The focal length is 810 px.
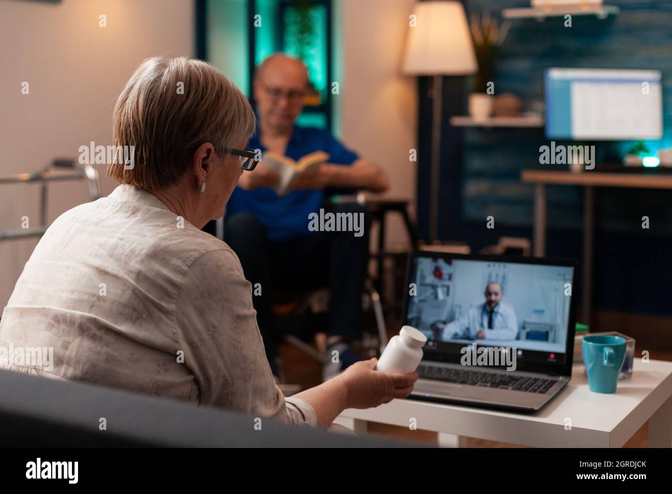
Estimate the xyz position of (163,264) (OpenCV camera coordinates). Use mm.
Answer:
(-212, 22, 1001)

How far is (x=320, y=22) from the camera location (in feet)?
14.0

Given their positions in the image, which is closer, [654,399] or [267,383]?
[267,383]

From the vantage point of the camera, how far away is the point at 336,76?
14.1 ft

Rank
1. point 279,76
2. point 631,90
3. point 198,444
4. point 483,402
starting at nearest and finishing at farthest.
1. point 198,444
2. point 483,402
3. point 279,76
4. point 631,90

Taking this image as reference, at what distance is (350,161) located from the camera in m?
3.33

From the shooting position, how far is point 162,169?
1.12 m

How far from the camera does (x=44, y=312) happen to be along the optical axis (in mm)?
1033

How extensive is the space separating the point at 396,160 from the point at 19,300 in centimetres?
384

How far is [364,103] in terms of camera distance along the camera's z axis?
4445mm

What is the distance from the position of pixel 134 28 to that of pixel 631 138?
7.98 ft

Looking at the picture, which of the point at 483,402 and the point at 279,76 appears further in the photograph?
the point at 279,76

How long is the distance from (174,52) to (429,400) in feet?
7.73

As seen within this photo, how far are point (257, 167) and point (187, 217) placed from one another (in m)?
1.73

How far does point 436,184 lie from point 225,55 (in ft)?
5.31

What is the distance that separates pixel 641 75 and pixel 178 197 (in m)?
3.47

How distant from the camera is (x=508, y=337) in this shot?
1725 millimetres

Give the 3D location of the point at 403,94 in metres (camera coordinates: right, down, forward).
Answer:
(0.40, -0.90, 4.82)

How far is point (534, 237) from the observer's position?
448 cm

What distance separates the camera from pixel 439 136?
4.84 meters

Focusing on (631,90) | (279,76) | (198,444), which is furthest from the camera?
(631,90)

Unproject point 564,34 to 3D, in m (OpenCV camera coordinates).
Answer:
(1.22, -1.13, 4.34)

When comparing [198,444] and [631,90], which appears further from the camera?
[631,90]
